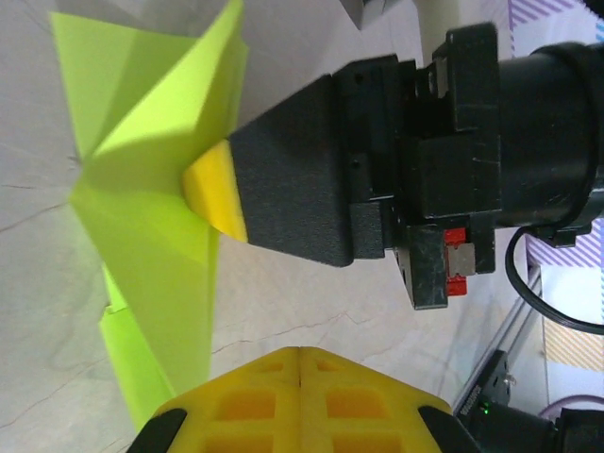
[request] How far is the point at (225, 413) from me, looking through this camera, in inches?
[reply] Depth: 2.7 in.
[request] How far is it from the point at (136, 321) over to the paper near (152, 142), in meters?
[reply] Roughly 0.065 m in a straight line.
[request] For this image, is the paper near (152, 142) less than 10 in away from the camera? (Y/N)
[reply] Y
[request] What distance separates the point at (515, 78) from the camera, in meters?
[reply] I'd say 0.105 m.
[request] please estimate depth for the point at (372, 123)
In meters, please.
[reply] Depth: 0.111 m.
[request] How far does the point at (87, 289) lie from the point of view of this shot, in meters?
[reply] I'd estimate 0.124 m.
